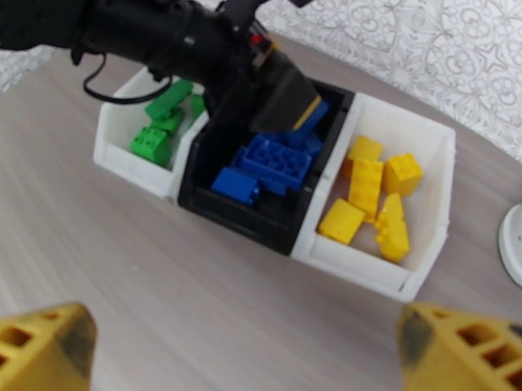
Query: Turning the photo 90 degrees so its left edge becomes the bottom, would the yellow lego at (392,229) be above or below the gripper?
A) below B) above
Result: B
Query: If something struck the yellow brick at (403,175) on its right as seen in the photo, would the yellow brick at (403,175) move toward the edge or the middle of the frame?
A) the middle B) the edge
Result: A
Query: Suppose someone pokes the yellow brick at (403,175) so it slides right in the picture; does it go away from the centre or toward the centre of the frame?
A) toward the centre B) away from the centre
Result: B
